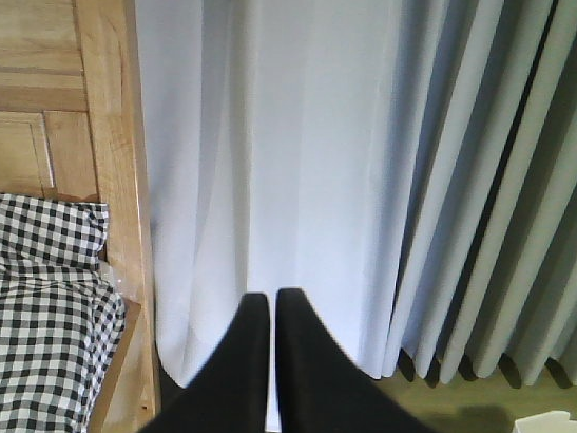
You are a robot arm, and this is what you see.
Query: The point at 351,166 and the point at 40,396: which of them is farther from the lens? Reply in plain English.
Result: Ranking the point at 351,166 and the point at 40,396 by depth, the farther comes out as the point at 351,166.
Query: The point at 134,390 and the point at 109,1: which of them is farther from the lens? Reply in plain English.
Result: Ranking the point at 134,390 and the point at 109,1 by depth, the farther comes out as the point at 134,390.
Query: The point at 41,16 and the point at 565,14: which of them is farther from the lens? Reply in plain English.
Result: Ranking the point at 41,16 and the point at 565,14 by depth, the farther comes out as the point at 565,14.
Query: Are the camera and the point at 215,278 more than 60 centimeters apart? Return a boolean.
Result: True
